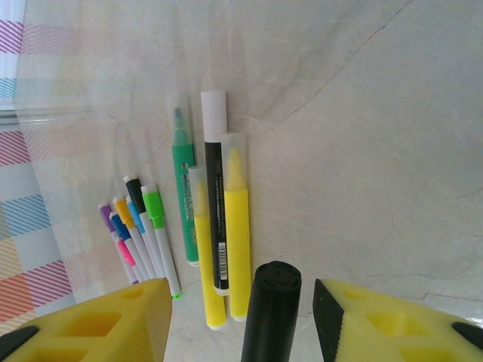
A scanner reads this picture one horizontal line at a time, beginning with the top line. Which of the yellow highlighter seen at (215, 313) or the green highlighter seen at (183, 151) does it reach first?
the green highlighter
When laying out callouts, which side of the green highlighter seen at (183, 151), right or left, is nearer the gripper?
right
